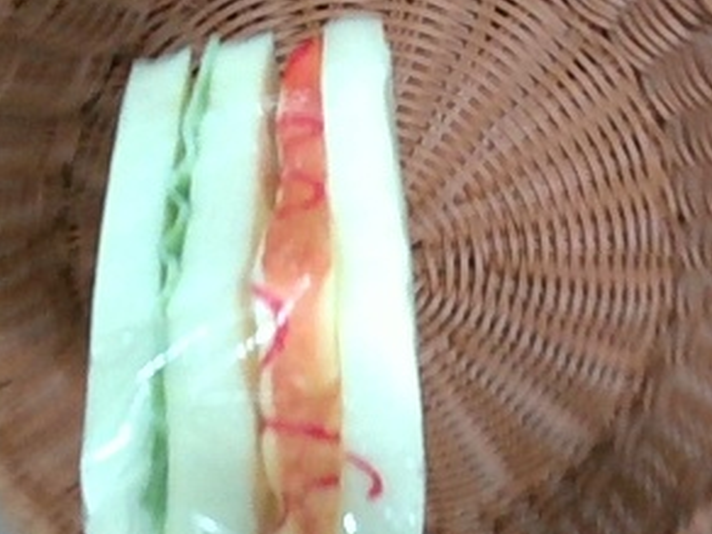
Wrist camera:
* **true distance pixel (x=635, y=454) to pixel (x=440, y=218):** 10.8 cm
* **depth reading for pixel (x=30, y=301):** 33.6 cm
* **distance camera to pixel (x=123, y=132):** 17.5 cm
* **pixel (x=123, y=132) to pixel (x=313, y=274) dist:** 5.4 cm
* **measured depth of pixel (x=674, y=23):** 27.9 cm
